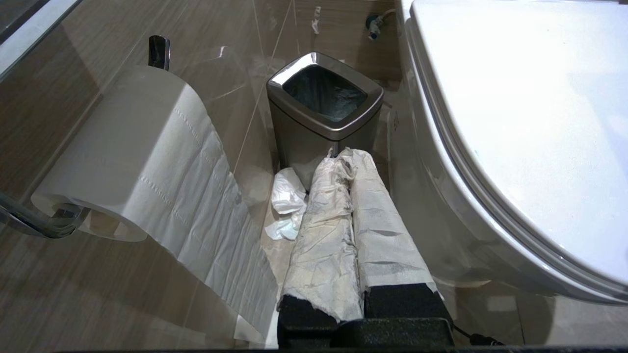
Operator: Looking at this photo, would you say the surface at (72,271) is nearer to the camera than the surface at (119,261)?
Robot: yes
Operator: Distance from camera: which is greater, the surface at (202,49) or the surface at (73,271)?
Robot: the surface at (202,49)
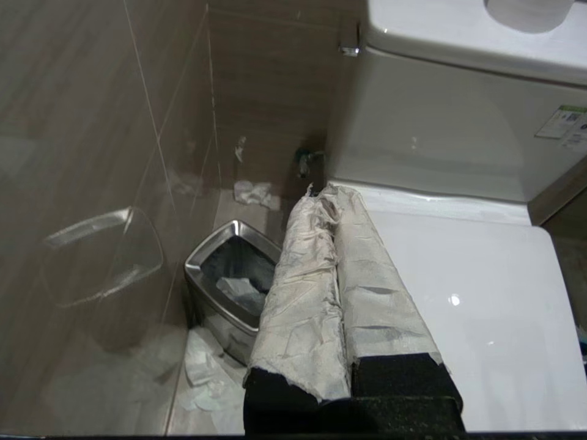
Operator: Looking at this photo, would you say the surface at (205,55) is nearer to the camera than the surface at (532,313)?
Robot: no
Operator: Distance from camera: which is greater, the surface at (458,364) or the surface at (33,246)?
Robot: the surface at (458,364)
